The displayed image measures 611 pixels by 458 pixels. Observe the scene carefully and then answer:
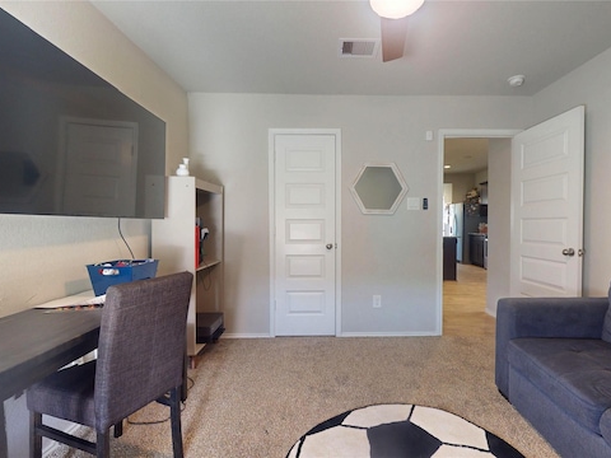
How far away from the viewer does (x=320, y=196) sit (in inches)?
112

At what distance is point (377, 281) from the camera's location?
9.24ft

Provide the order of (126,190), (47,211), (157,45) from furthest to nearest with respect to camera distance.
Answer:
(157,45) > (126,190) > (47,211)

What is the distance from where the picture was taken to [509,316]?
1.63m

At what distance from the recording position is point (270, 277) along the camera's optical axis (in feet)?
9.52

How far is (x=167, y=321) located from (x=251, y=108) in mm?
2205

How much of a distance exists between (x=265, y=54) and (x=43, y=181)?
158 cm

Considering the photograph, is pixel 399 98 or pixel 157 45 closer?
pixel 157 45

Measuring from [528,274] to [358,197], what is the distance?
1.69 meters

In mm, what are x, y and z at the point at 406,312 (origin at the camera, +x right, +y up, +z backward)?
(1024, -829, -2787)

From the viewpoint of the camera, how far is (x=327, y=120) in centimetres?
282

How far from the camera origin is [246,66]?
2.36 m

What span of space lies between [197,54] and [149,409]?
239 cm

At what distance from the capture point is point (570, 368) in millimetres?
1217

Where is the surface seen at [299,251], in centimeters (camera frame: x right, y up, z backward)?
(-3, -22, -288)

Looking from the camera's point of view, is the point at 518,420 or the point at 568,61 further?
the point at 568,61

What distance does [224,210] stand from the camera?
2.92 metres

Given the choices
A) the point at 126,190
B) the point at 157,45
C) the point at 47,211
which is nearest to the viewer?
the point at 47,211

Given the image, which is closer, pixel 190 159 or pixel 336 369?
pixel 336 369

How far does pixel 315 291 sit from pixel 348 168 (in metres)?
1.25

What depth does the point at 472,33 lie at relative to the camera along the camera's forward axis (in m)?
1.78

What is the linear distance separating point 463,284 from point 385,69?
4.26 m

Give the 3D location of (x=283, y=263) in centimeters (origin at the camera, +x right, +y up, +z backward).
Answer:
(-19, -35, -290)
